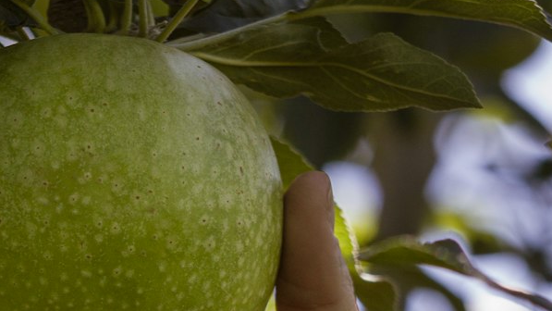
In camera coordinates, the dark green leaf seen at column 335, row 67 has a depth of 39.1 cm.
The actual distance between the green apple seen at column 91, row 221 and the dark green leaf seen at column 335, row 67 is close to 7.8 cm.
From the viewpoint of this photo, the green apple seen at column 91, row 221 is 35.2 cm away.
